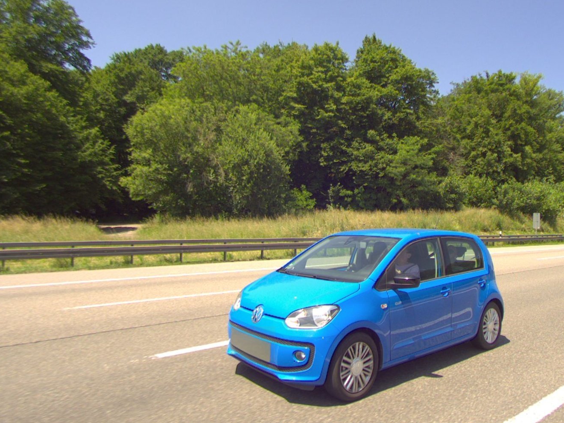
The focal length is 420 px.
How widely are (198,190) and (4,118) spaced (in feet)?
47.2

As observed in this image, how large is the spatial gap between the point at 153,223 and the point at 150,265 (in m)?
18.2

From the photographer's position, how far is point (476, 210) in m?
40.5

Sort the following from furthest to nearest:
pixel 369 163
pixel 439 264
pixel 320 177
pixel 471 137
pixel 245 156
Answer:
pixel 471 137 > pixel 320 177 > pixel 369 163 > pixel 245 156 > pixel 439 264

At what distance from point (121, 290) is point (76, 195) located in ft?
90.6

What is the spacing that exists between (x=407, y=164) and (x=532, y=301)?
35628mm

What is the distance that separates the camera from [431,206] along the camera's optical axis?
4300 cm

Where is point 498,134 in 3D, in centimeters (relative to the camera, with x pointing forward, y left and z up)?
(5145, -2705, 933)

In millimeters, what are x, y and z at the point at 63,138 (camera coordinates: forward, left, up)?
(35163, 17238, 5587)

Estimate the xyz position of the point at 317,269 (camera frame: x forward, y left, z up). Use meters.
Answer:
(4.99, -0.43, -0.66)

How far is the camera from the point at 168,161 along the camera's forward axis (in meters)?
33.7

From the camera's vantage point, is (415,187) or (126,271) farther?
(415,187)

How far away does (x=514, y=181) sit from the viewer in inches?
1862

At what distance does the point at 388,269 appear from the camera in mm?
4211

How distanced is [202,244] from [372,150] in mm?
21697

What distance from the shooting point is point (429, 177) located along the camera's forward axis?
38655 millimetres

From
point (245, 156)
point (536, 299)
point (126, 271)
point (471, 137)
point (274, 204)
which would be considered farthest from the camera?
point (471, 137)

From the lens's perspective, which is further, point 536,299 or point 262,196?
point 262,196

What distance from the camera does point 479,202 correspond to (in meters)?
49.7

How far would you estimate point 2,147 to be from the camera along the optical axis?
97.8ft

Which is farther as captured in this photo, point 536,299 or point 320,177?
point 320,177

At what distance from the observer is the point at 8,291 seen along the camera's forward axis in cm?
1021

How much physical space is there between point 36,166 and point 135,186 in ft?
23.5
